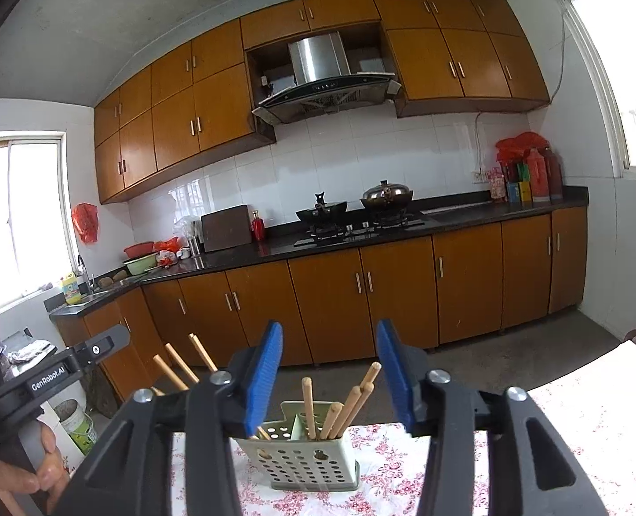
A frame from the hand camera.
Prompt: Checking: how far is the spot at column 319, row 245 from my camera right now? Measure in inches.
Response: roughly 54.6 inches

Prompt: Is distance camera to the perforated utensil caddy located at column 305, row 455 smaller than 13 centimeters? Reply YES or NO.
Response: NO

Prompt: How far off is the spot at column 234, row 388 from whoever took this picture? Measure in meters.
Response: roughly 0.078 meters

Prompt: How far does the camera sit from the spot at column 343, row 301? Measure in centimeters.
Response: roughly 140.5 centimeters

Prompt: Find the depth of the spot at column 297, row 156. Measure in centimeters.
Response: roughly 180.9 centimeters

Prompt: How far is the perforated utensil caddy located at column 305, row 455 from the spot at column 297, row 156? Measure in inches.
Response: roughly 71.9 inches

